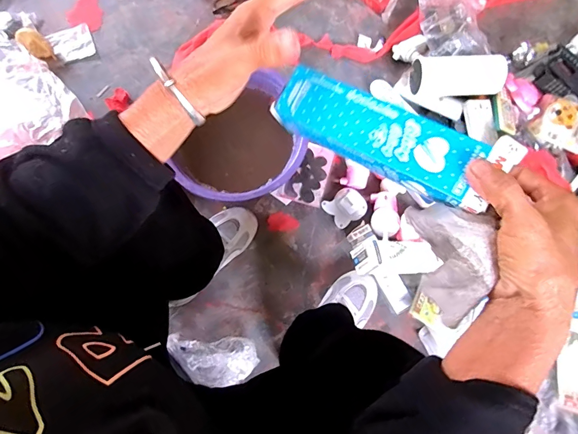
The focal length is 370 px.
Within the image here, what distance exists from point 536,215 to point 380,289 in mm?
532

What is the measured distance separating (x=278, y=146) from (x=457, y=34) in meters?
0.466

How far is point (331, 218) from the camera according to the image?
2.606 ft

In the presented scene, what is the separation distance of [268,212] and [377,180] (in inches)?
9.75

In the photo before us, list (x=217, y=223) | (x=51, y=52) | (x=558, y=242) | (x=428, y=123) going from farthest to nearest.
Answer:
(x=51, y=52) > (x=217, y=223) > (x=428, y=123) > (x=558, y=242)

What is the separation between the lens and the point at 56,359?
229 mm

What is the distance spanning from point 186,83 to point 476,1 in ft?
2.932

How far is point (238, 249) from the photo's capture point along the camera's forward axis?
742 millimetres

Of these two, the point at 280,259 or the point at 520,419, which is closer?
the point at 520,419

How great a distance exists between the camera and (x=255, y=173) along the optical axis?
88.9 centimetres

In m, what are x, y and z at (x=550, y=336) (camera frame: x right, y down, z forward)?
(0.168, 0.077, 0.236)

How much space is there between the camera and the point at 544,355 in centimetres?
23.7

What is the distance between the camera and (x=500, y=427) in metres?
0.238

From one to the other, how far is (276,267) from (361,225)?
0.200 m

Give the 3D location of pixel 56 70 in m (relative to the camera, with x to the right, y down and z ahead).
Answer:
(-0.541, -0.340, 0.854)

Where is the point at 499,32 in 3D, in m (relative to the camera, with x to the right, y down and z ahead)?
(0.522, -0.458, 0.911)

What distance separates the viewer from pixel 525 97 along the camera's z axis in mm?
795

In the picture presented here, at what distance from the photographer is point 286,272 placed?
2.550ft

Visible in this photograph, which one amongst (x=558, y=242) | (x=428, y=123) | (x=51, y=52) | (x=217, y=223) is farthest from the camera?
(x=51, y=52)

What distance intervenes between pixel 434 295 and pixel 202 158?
667 millimetres

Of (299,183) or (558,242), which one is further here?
(299,183)

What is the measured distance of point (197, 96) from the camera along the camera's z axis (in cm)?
28.1

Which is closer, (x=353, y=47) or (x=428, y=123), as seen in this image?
(x=428, y=123)
